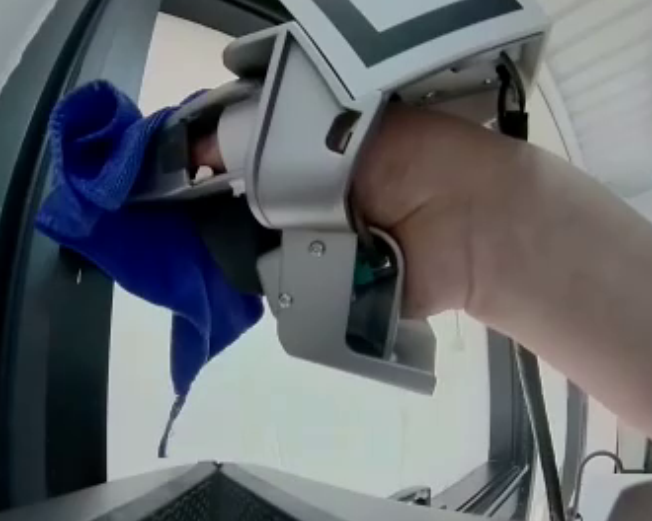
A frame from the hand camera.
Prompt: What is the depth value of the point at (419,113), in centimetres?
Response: Roughly 11.7 centimetres.

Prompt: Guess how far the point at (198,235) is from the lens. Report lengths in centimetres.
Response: Maybe 13.8 centimetres.

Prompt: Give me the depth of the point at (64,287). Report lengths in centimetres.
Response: Depth: 11.1 centimetres.

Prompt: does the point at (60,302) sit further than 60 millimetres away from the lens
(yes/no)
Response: yes

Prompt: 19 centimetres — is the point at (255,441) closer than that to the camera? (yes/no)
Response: no

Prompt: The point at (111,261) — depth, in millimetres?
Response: Estimated at 119 millimetres.

